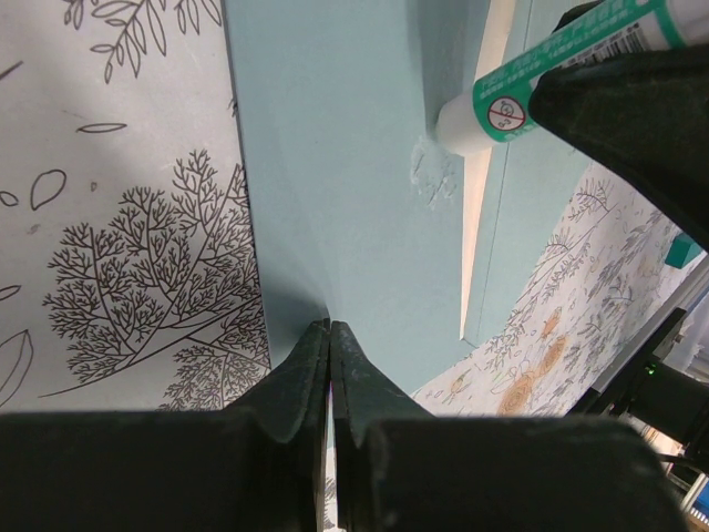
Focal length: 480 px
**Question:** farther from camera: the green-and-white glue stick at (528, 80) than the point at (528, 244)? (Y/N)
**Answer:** N

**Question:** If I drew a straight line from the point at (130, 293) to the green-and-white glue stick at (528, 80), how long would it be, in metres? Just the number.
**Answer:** 0.106

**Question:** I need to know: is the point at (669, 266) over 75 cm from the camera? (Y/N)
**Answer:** N

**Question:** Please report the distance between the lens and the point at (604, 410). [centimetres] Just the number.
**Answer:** 45.6

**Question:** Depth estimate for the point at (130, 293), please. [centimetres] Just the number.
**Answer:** 10.4

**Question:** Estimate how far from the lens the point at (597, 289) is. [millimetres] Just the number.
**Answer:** 326

